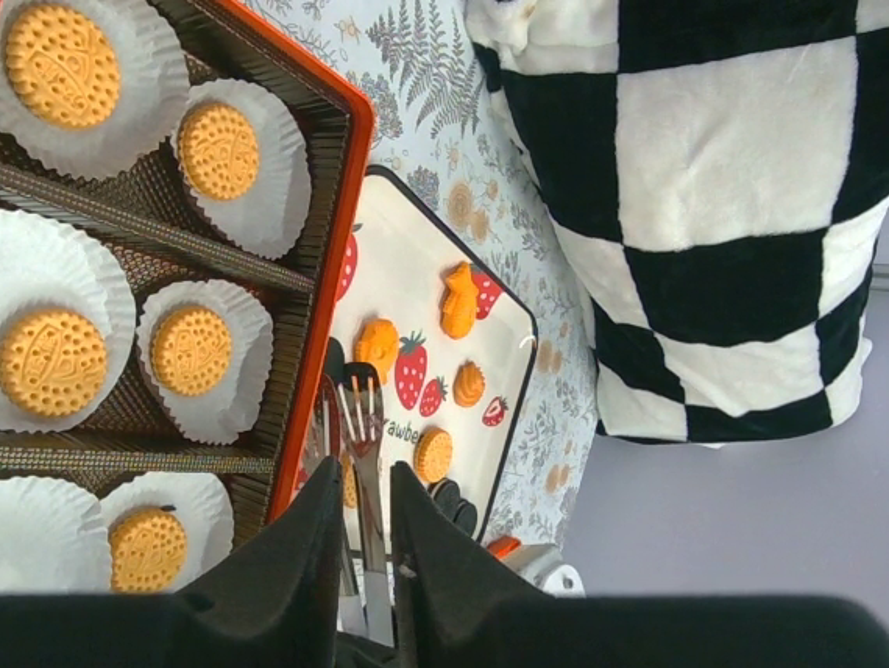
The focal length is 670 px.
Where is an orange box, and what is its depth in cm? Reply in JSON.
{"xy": [234, 42], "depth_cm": 32.3}
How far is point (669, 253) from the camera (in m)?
0.575
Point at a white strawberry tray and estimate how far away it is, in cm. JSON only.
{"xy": [409, 248], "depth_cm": 51.9}
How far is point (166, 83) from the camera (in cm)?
31.5
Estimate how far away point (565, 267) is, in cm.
77.2
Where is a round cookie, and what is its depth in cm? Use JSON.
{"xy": [50, 358], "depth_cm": 29.2}
